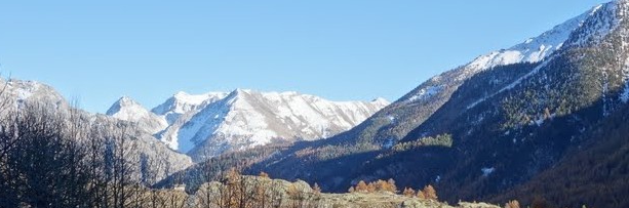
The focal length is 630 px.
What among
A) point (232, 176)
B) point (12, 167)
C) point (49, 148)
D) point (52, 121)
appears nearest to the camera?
point (12, 167)

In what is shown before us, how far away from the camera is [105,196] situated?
1594 inches

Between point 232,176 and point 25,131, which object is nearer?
point 25,131

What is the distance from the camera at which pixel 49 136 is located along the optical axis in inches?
1413

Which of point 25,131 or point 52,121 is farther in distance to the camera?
point 52,121

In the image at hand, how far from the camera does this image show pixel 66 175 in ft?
116

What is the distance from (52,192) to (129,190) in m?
15.8

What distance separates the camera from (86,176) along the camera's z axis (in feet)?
133

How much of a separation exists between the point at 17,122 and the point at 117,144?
18.8 meters

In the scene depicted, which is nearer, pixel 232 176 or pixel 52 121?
pixel 52 121

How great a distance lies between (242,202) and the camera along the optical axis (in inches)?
1990

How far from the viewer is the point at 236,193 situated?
2237 inches

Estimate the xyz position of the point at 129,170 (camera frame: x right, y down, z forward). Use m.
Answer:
(-13.34, 4.87, 47.10)

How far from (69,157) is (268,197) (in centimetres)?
2446

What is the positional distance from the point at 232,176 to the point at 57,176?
2610 cm

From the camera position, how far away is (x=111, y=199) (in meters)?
47.6

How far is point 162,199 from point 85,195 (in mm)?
13010

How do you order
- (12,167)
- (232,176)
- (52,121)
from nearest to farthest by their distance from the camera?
(12,167) → (52,121) → (232,176)

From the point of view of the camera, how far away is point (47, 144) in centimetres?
3530

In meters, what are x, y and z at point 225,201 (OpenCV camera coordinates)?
(-8.17, 9.02, 59.07)

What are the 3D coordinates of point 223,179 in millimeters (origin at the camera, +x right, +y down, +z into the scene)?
(-7024, 5909, 49687)

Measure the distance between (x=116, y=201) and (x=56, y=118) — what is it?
8.05 metres

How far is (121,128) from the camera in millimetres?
49836
